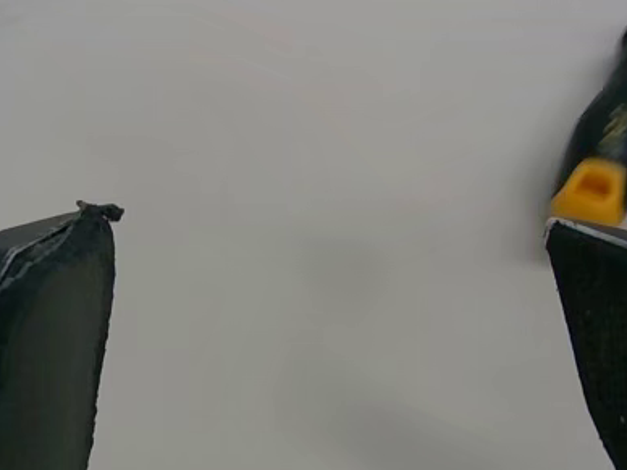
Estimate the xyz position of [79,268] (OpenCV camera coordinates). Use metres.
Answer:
(-0.030, 0.004, 0.080)

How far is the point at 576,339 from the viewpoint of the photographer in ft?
0.301

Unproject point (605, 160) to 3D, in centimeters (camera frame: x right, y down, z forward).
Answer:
(7.8, -2.0, 17.2)

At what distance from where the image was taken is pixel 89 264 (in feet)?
0.278

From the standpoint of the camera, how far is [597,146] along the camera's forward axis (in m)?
0.176

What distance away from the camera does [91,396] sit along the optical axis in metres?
0.082

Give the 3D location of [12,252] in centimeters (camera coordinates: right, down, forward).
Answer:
(-3.3, 0.2, 6.9)

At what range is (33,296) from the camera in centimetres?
6.4

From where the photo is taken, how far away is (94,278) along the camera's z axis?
0.288 feet

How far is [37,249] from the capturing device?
2.82 inches

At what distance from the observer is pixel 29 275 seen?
0.217ft

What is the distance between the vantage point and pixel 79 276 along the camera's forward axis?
8.0 centimetres
